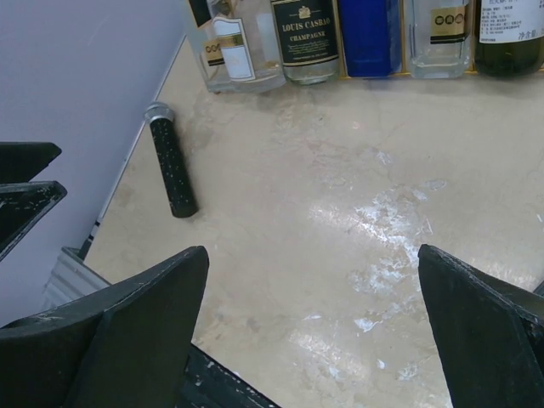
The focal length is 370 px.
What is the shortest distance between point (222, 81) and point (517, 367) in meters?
0.60

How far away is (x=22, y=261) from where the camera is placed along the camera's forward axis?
2.366ft

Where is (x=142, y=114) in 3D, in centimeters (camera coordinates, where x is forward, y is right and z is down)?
(80.5, -26.8, -18.7)

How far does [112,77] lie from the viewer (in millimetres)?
741

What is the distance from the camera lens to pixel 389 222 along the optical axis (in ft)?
1.46

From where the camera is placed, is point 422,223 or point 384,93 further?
point 384,93

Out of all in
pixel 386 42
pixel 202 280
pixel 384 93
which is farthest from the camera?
pixel 384 93

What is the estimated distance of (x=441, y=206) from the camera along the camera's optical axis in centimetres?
41.7

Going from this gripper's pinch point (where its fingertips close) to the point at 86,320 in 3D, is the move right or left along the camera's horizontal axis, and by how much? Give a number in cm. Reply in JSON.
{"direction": "left", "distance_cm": 5.4}

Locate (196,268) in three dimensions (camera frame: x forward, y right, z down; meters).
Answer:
(0.140, -0.027, 0.024)

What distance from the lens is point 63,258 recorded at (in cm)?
76.6

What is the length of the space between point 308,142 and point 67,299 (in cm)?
54.2

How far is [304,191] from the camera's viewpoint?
0.52 meters

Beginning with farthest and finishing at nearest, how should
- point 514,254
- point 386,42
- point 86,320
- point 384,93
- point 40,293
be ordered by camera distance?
point 40,293, point 384,93, point 386,42, point 514,254, point 86,320

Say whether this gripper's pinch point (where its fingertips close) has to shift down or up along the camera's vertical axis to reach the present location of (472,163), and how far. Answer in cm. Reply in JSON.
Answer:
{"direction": "up", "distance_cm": 7.6}

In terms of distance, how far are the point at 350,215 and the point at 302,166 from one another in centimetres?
10.9

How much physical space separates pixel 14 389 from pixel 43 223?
2.502 feet

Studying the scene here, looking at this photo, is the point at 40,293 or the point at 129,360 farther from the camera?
the point at 40,293

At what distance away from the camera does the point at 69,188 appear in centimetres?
74.2

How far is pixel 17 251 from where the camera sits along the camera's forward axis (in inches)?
27.98

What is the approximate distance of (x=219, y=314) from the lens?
0.55m

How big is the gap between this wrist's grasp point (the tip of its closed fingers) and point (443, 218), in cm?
32.4

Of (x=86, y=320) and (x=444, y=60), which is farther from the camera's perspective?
(x=444, y=60)

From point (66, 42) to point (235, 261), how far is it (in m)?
0.48

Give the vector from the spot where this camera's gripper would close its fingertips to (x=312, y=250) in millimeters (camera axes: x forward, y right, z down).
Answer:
(346, 40, 34)

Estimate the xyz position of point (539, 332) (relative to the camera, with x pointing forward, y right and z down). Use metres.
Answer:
(0.061, 0.049, 0.024)

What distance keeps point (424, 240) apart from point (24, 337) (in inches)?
16.39
